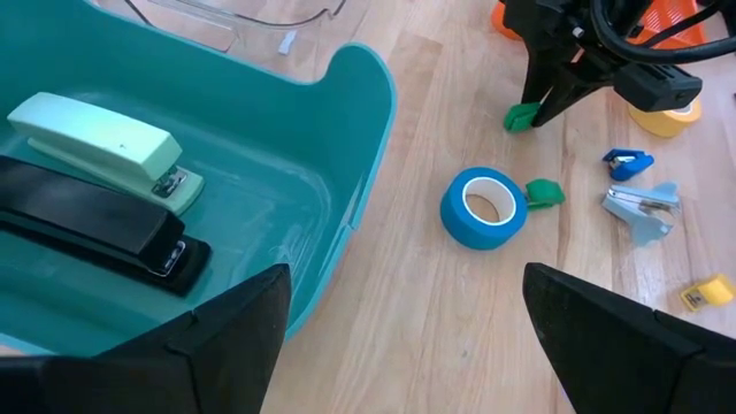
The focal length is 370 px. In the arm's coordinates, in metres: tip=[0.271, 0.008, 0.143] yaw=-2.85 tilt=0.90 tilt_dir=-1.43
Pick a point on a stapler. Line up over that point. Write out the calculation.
Stapler: pixel (116, 147)
Where the gripper would land: (344, 358)
Error right in the picture ≈ -0.145 m
Error up in the picture ≈ 0.102 m
Picture right, in the arm's axes = (cos(yaw), sin(yaw)) = (cos(-2.85), sin(-2.85)) = (-0.958, -0.287)
Picture up, in the arm's axes = (-sin(yaw), cos(yaw)) = (0.287, -0.958)
Move = error right · picture right + error up · picture up = -0.145 · (-0.958, -0.287) + 0.102 · (0.287, -0.958) = (0.168, -0.056) m
Target = tip + move = (0.271, 0.008) + (0.168, -0.056) = (0.439, -0.048) m
Distance to move = √(0.168² + (-0.056)²) = 0.177 m
Lined up before moving (within 0.02 m)? 0.177 ≥ 0.02, so no
